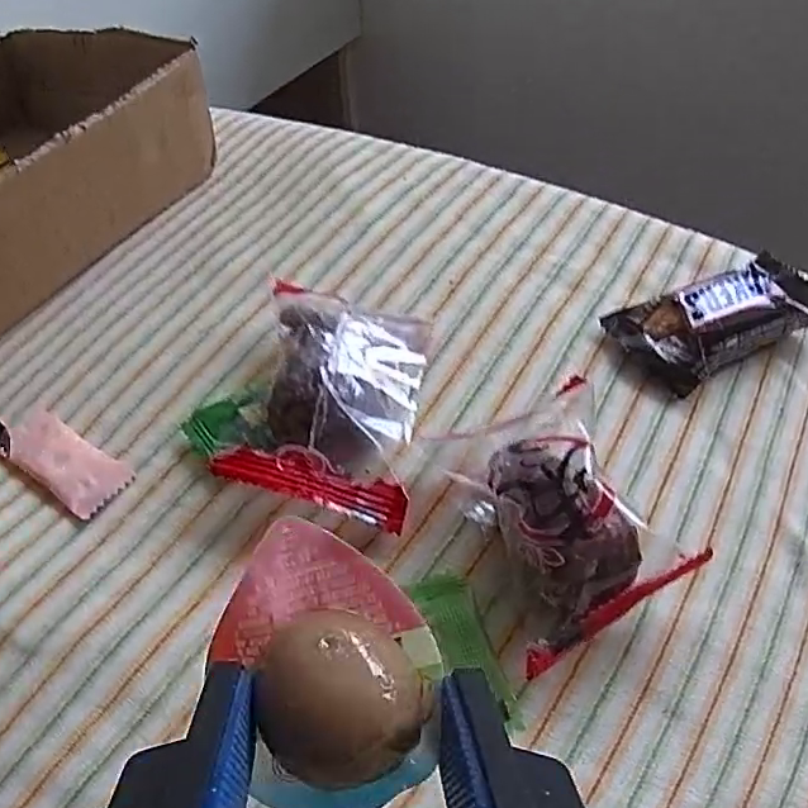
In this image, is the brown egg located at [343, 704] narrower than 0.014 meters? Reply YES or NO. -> NO
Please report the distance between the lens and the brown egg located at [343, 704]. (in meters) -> Its depth is about 0.110 meters.
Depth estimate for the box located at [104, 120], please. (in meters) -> 0.258 meters or so.
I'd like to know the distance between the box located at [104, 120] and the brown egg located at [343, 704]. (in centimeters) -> Around 24.0 centimeters.
